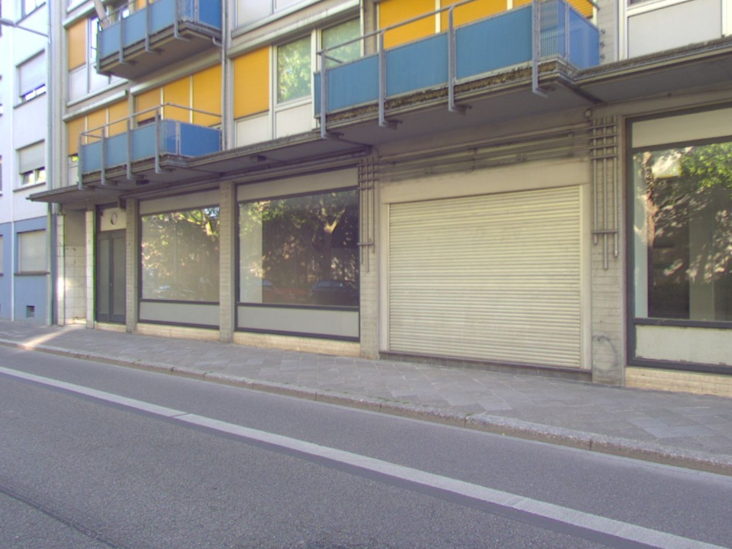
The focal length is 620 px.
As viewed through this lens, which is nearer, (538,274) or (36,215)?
(538,274)

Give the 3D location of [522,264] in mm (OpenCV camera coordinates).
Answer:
(2232, -130, 8857)

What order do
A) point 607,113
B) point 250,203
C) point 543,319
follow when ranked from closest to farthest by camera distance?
point 607,113 → point 543,319 → point 250,203

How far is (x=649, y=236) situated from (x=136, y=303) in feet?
40.1

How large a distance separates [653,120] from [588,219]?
1.40 m

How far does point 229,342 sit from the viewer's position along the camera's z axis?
13034mm

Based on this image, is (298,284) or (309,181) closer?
(309,181)

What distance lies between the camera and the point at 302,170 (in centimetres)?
1163

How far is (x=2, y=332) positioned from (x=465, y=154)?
49.3ft

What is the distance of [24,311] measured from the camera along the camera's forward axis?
2008cm

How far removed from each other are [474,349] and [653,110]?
3975 mm

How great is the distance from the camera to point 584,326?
27.2 feet

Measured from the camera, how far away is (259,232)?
1349 centimetres

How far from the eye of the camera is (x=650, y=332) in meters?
7.78

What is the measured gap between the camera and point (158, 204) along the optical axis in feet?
49.4

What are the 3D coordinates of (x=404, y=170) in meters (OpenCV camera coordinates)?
(0.63, -1.66, 10.20)

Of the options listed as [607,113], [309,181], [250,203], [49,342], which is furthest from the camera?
[49,342]

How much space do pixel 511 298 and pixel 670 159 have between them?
2.70 metres

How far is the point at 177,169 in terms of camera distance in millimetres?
12346

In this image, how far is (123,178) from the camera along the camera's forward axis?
43.6 ft

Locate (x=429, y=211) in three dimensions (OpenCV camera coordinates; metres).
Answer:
(1.02, -0.97, 9.88)

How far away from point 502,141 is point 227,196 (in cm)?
643
